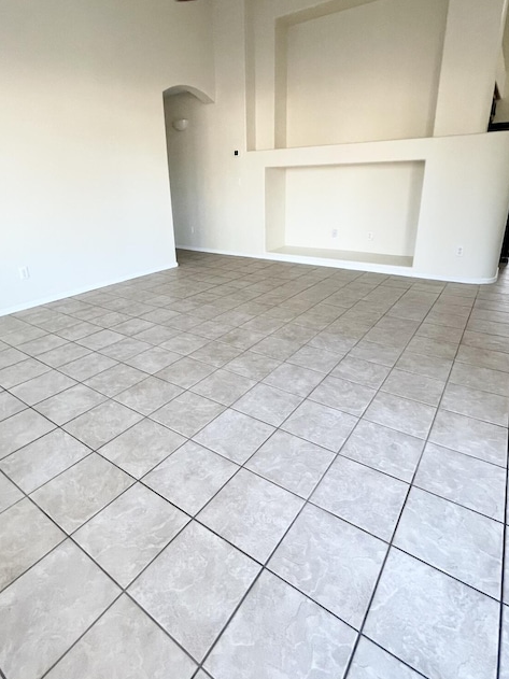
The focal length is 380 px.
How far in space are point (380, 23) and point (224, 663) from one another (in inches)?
238

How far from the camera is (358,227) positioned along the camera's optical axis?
537cm

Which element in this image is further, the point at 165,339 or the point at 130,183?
the point at 130,183

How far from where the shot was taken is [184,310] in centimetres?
374

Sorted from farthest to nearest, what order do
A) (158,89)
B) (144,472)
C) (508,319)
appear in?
(158,89) → (508,319) → (144,472)

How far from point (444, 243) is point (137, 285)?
3.70m

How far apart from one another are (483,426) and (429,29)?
465cm

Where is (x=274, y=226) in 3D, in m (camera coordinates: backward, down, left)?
(-5.74, -1.81, -0.31)

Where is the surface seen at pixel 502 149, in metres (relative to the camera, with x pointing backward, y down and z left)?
(-3.66, -1.93, -2.48)

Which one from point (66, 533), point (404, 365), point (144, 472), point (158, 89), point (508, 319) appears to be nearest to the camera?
point (66, 533)

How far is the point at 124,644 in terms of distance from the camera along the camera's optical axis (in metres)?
1.22

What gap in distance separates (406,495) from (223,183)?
16.7 feet

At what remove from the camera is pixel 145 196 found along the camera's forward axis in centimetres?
466

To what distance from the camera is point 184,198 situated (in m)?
6.19

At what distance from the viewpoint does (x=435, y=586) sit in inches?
54.0

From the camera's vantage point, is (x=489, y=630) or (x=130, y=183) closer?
(x=489, y=630)

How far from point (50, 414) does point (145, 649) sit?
1.41 metres

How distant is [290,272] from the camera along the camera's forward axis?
16.2 ft

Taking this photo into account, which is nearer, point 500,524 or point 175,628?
point 175,628

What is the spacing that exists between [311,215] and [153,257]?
8.23ft

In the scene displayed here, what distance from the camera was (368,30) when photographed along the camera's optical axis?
14.5 ft

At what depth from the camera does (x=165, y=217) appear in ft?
16.4

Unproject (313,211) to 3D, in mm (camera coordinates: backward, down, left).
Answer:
(-5639, -2017, -905)
